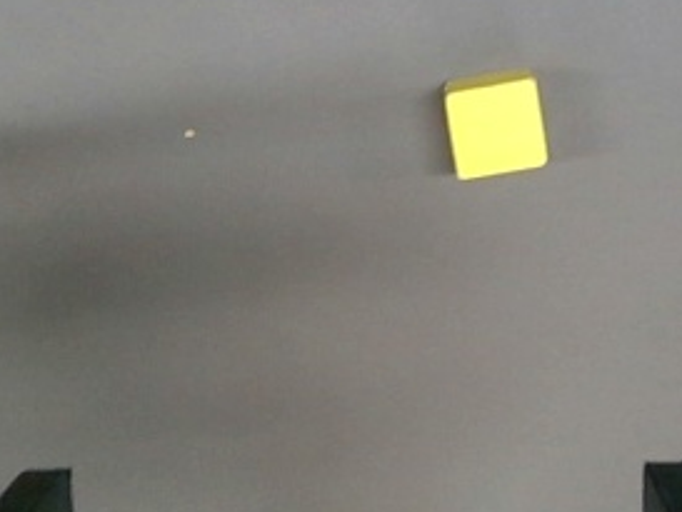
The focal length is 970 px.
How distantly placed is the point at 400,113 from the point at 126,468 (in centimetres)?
29.8

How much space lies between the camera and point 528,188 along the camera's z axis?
1.891 ft

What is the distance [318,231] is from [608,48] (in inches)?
8.11

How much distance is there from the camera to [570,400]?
2.028 feet

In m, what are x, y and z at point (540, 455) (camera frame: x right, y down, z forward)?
(0.129, 0.127, 0.633)

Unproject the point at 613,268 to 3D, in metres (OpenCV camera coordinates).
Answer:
(0.167, 0.007, 0.587)

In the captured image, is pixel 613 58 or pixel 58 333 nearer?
pixel 613 58

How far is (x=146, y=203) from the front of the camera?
0.605 meters

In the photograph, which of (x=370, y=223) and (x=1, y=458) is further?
(x=1, y=458)

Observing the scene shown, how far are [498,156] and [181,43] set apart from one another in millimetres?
199

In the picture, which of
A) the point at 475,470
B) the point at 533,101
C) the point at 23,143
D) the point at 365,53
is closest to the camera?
the point at 533,101

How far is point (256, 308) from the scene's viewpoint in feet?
2.035

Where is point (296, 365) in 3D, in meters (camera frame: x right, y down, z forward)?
(-0.027, 0.068, 0.630)

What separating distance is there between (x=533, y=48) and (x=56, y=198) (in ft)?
1.000

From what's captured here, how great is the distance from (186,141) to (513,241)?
0.207 m

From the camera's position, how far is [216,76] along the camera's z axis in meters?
0.575

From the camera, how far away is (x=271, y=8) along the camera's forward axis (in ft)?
1.831

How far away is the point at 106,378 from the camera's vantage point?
2.122 ft

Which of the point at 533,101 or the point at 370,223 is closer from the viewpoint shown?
the point at 533,101

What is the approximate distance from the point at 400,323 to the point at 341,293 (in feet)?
0.138

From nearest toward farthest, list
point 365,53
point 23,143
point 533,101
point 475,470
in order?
point 533,101 < point 365,53 < point 23,143 < point 475,470

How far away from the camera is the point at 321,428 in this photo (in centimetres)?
64.2

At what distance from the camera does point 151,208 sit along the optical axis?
23.87 inches
